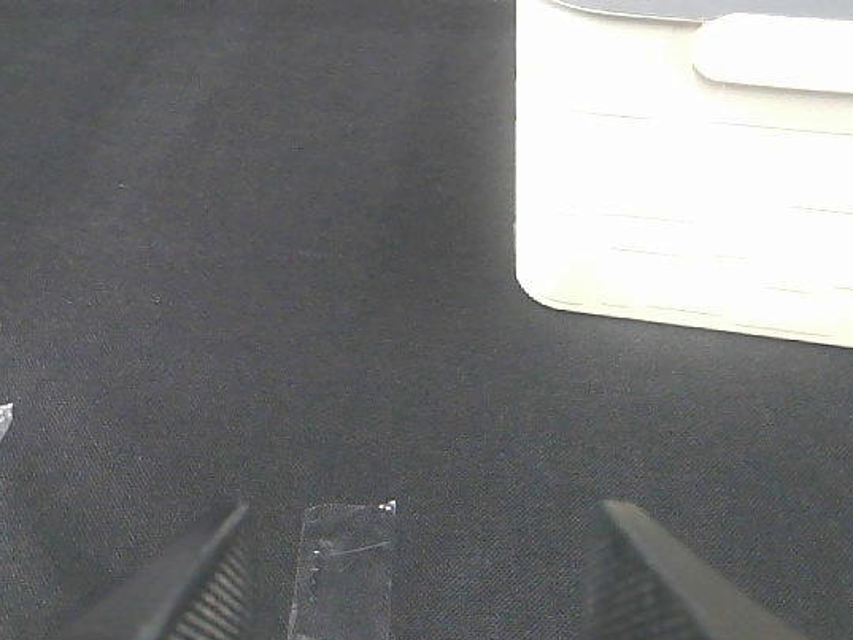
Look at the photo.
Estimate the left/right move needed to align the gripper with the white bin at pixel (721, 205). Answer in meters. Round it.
right: 0.15
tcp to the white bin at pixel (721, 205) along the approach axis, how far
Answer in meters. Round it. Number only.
0.27
